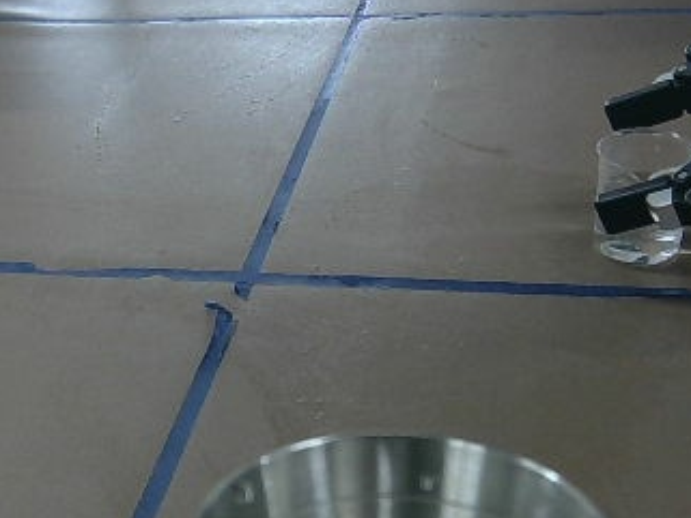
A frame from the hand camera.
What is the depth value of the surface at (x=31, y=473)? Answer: 44.1 centimeters
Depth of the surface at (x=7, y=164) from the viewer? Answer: 69.9 centimeters
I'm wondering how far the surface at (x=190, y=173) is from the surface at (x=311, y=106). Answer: 11.9 centimeters
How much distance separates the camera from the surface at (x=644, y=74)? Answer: 74.3 centimeters
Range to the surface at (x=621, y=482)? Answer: 41.4 centimeters
